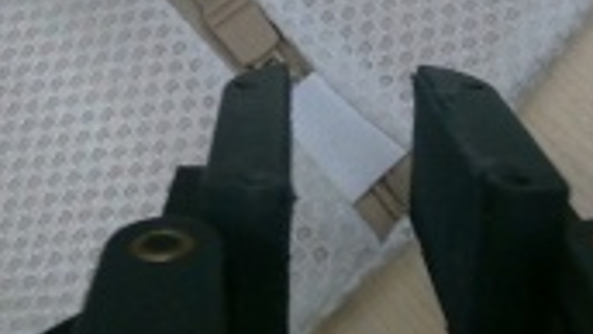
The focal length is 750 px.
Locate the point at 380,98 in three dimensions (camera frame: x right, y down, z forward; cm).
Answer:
(1.7, -1.4, 15.1)

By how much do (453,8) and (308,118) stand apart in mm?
38

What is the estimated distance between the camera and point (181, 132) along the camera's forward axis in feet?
0.501

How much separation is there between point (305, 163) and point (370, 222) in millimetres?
17

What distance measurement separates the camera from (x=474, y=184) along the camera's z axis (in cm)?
7.3

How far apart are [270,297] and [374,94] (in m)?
0.081

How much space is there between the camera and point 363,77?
15.2cm

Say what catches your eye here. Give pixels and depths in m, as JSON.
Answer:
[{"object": "slider", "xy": [239, 32], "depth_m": 0.155}]

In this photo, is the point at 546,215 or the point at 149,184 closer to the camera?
the point at 546,215

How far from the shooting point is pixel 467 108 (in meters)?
0.086

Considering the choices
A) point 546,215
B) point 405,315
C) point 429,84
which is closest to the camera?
point 546,215

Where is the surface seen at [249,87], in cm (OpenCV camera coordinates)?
(-0.6, -1.0, 9.5)

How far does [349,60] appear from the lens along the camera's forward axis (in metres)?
0.153

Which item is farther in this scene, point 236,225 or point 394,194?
point 394,194

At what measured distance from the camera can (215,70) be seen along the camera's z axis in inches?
6.08

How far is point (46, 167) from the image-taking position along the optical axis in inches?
6.12

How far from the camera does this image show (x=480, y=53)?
0.151 metres

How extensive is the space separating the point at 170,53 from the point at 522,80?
2.84 inches
